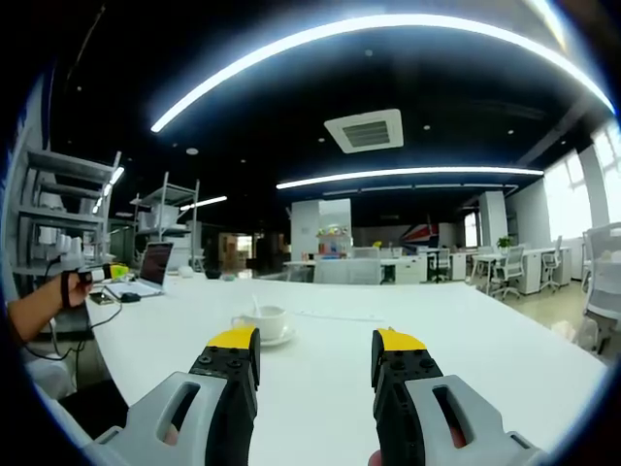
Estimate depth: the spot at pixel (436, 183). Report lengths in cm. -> I'd estimate 447 cm.
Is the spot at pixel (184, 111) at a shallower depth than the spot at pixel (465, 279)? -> Yep.
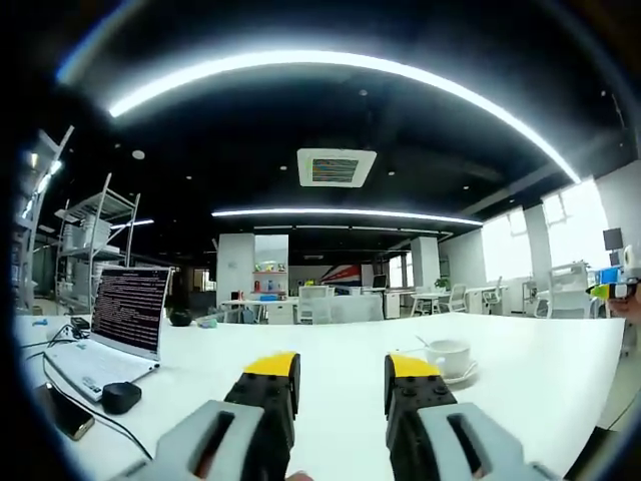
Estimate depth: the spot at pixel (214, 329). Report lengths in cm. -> I'd estimate 87 cm.
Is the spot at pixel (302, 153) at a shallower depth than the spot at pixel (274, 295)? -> Yep.
